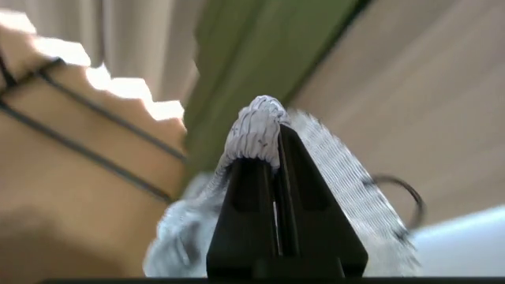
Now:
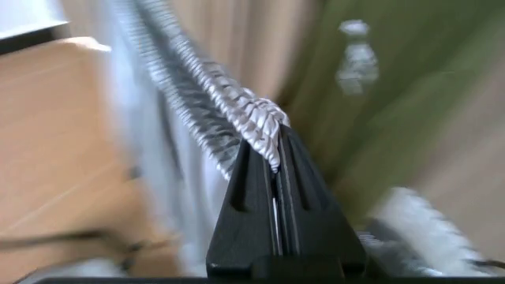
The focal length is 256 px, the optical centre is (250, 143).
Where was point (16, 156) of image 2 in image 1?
out of view
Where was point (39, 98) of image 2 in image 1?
out of view
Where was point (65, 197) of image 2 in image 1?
out of view
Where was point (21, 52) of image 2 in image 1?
out of view
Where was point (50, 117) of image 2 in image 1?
out of view
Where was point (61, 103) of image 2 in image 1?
out of view
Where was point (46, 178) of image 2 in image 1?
out of view
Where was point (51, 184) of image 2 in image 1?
out of view
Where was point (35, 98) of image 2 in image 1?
out of view
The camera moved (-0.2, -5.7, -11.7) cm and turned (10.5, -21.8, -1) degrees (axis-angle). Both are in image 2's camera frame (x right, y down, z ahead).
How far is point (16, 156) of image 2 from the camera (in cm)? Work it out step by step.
In image 1: out of view, so can't triangulate
Depth ≈ 104.0 cm
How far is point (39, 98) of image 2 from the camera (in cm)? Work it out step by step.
In image 1: out of view, so can't triangulate
Depth ≈ 124.5 cm
